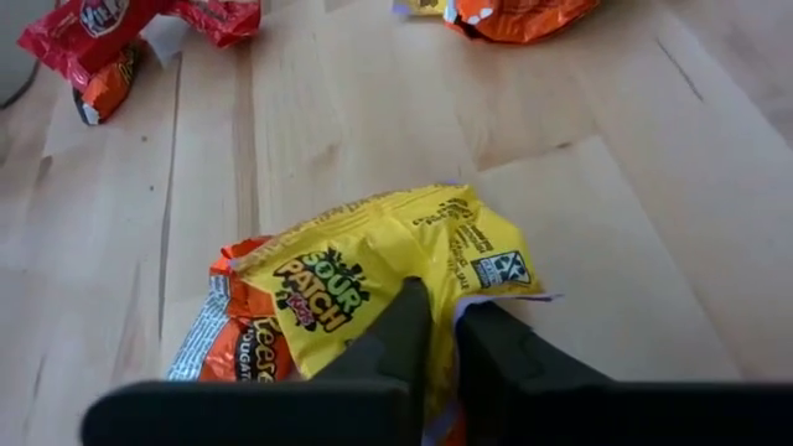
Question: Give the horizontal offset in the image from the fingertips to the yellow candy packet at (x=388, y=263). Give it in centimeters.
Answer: left 1.3

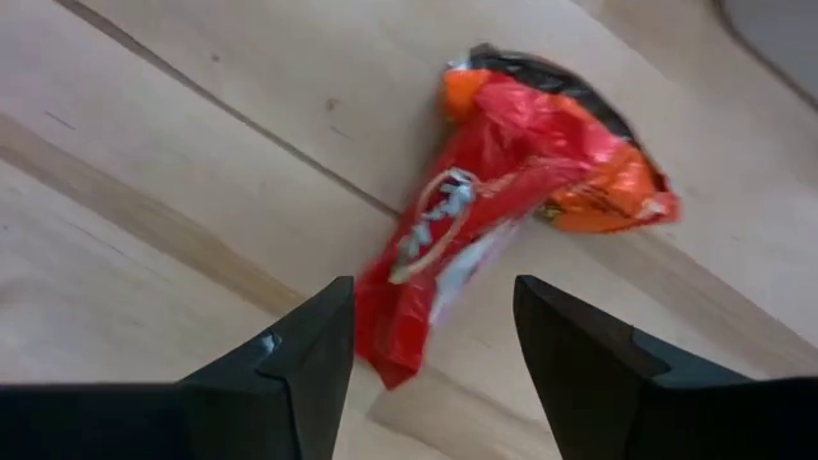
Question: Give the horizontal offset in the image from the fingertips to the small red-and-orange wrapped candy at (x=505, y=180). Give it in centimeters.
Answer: right 1.4

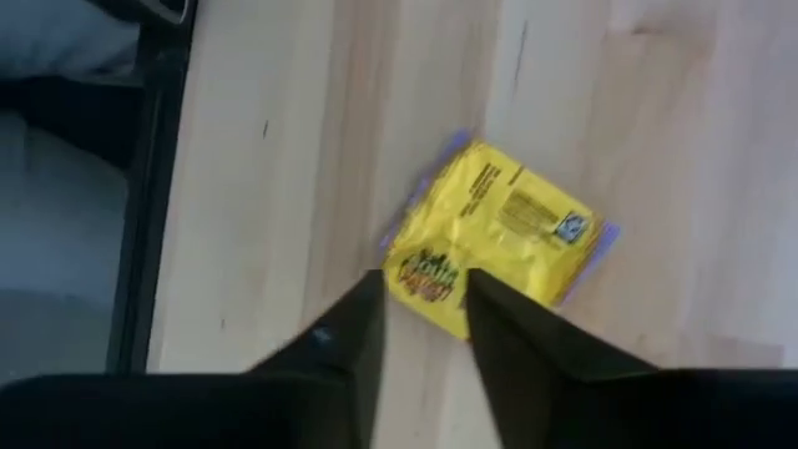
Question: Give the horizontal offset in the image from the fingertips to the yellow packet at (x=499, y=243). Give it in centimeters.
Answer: right 3.2

